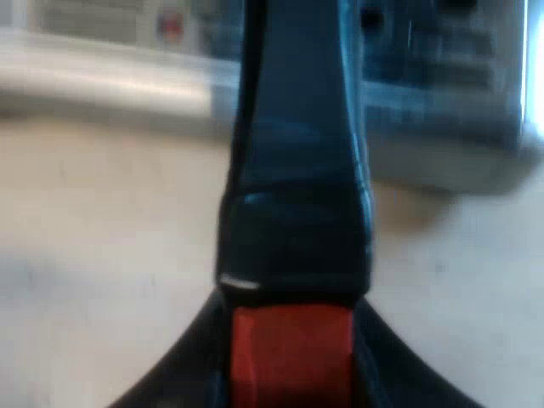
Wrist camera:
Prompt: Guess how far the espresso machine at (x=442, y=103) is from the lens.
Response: 208 millimeters.

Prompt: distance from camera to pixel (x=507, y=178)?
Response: 227 millimeters.

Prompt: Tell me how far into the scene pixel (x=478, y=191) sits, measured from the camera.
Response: 241 millimeters.

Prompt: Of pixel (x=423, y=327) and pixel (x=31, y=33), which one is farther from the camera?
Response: Pixel (x=423, y=327).

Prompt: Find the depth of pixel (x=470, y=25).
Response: 219 millimeters.

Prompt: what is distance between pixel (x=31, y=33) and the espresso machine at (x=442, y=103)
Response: 165 millimeters.

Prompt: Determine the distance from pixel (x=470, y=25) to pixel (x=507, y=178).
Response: 67 millimeters.

